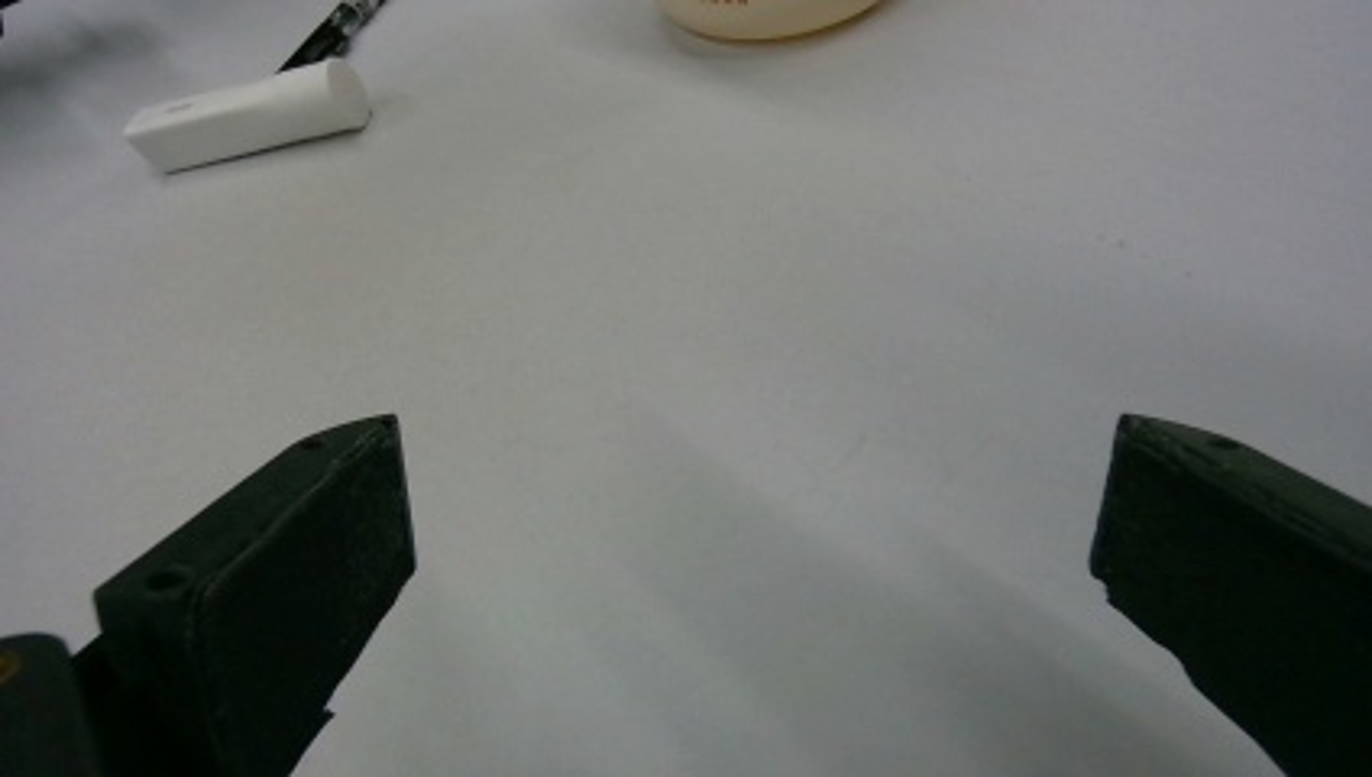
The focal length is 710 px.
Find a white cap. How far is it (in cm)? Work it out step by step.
Location: (250, 111)
Edges: (130, 144), (363, 89)
Apparent size = √((363 − 130)² + (144 − 89)²) = 239 px
Actual size ≈ 9.2 cm
Depth = focal length × actual size ÷ apparent size = 710 × 9.2 ÷ 239 = 27.3 cm
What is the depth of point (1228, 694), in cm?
7.2
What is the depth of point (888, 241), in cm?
17.8
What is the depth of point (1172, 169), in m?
0.173
